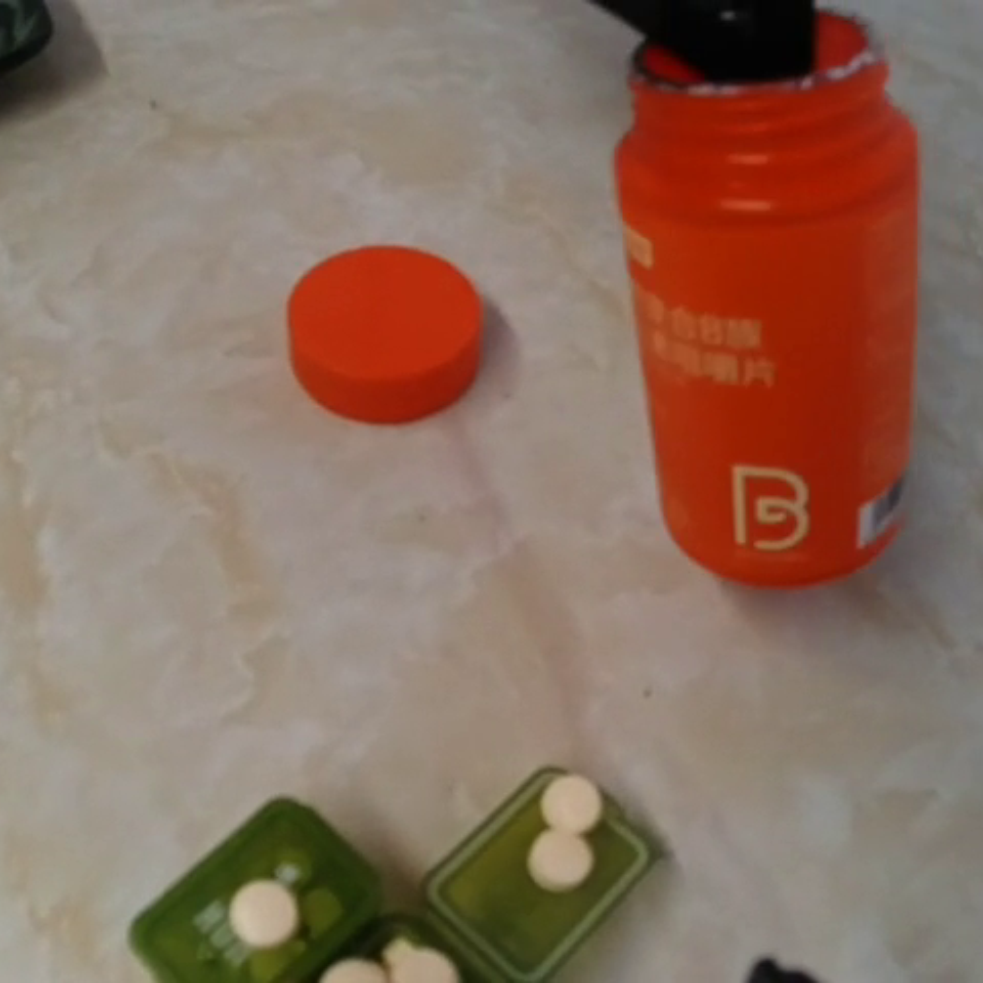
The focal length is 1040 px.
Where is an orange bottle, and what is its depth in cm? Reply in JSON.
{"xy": [773, 193], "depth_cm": 15.0}
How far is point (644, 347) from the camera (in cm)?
18.7
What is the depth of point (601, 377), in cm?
27.9
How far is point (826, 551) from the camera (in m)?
0.19
